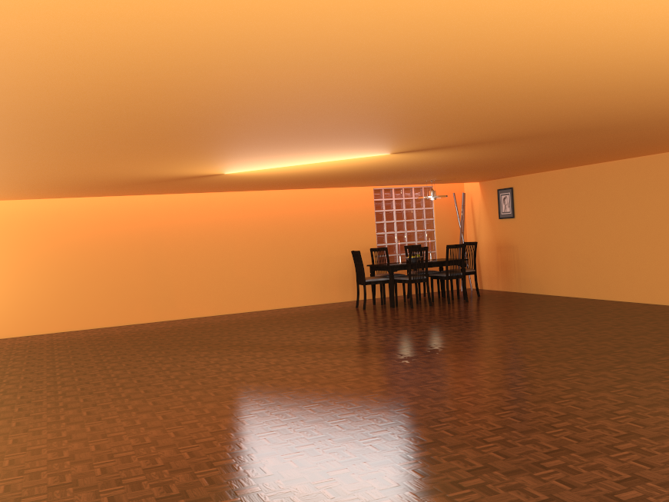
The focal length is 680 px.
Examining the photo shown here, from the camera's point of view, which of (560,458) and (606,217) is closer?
(560,458)

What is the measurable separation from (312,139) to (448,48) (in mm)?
2241

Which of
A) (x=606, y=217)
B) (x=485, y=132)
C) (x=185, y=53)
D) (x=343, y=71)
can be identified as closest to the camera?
(x=185, y=53)

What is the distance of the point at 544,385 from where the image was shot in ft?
14.4

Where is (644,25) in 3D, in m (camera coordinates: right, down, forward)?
(1.08, -0.78, 2.39)

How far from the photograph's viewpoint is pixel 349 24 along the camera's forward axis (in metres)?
2.14

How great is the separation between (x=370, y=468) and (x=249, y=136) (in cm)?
226

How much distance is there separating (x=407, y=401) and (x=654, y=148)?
14.8 feet

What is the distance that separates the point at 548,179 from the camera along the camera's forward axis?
370 inches

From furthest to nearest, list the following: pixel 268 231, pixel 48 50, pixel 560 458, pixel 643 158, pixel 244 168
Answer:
pixel 268 231 > pixel 643 158 > pixel 244 168 > pixel 560 458 > pixel 48 50

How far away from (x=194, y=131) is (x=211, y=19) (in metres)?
2.07

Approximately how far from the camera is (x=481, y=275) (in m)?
11.0

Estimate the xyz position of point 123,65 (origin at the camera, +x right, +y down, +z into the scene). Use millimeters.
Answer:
(-759, -665, 2446)

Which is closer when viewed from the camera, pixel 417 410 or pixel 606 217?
pixel 417 410

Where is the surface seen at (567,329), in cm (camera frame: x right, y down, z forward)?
(223, 75, 653)

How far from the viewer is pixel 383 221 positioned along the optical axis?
10720 mm

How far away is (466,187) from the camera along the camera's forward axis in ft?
36.8

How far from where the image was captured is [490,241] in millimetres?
10723

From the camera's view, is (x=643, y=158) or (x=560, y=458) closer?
(x=560, y=458)

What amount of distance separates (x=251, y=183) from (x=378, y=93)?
4.99m

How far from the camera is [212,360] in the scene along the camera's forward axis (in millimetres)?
6033

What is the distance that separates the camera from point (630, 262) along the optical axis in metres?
8.19

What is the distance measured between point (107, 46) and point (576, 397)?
3.22 metres
